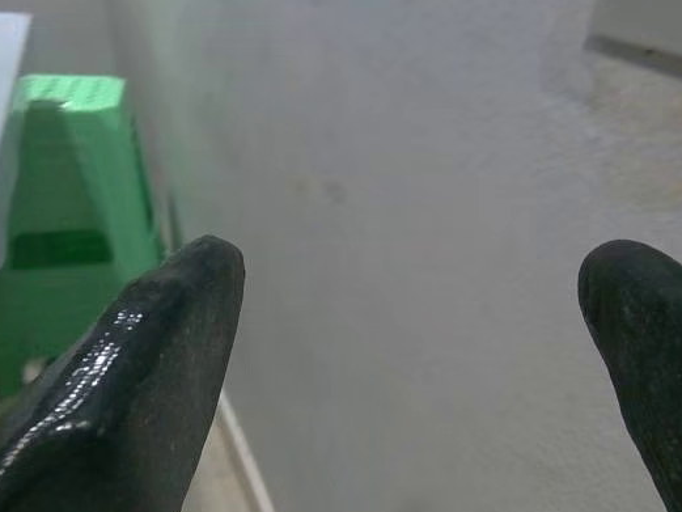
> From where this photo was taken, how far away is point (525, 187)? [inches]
9.3
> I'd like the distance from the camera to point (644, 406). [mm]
80
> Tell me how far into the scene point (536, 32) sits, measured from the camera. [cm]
21.6
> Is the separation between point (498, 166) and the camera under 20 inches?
Yep
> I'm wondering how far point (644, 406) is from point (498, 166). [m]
0.185
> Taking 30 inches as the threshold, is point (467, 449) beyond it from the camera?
Nope
